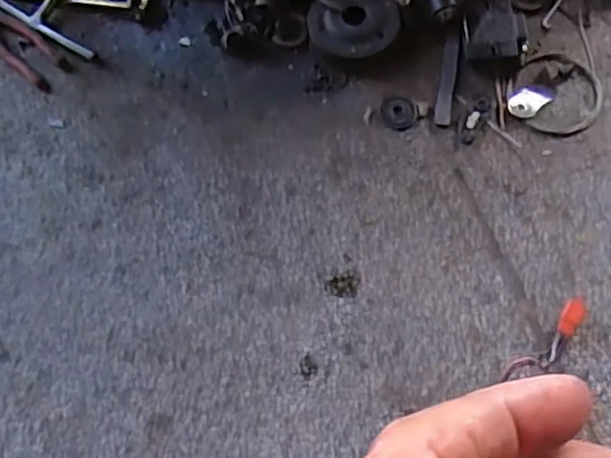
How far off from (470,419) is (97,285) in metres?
0.598

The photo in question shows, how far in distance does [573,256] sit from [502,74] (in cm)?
22.0

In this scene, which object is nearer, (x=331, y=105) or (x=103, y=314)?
(x=103, y=314)

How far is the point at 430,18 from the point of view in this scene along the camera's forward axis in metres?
0.754

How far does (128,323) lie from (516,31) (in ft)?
1.684

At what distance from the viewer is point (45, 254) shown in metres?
0.700

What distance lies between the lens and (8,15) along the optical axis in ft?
2.679

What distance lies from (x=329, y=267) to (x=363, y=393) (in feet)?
0.421

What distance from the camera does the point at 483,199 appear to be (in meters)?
0.681

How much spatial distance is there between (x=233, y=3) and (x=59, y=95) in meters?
0.229

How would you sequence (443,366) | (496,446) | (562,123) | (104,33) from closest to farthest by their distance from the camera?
(496,446) → (443,366) → (562,123) → (104,33)

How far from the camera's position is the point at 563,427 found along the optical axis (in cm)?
13.9

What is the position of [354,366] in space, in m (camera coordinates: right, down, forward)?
(0.047, 0.129, 0.624)

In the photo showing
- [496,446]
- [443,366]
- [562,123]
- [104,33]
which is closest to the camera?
[496,446]

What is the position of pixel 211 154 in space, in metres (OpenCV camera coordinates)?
(-0.102, -0.082, 0.726)

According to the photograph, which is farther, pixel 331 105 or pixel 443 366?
pixel 331 105

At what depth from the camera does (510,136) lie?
2.314 ft

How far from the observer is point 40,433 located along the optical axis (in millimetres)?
628

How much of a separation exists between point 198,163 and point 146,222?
3.35 inches

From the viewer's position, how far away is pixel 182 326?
653mm

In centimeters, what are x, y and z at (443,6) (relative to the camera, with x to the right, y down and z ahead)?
(15.6, -25.1, 73.4)

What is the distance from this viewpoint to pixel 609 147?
2.267 feet

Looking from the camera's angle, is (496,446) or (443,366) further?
(443,366)
